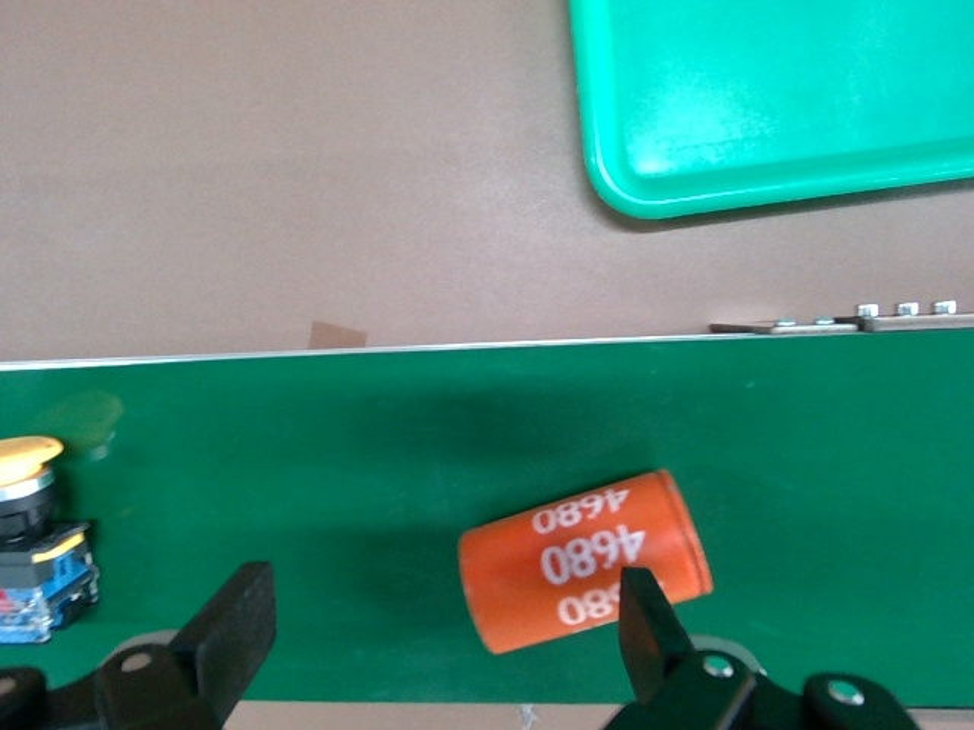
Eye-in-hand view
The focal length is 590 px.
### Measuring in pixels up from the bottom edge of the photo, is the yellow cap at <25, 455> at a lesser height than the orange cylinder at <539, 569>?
no

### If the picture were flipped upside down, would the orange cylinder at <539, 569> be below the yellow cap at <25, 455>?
no

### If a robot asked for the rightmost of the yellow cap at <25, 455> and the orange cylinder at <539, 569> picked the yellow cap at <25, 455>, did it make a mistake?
yes

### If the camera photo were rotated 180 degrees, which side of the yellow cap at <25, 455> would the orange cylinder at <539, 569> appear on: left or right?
left

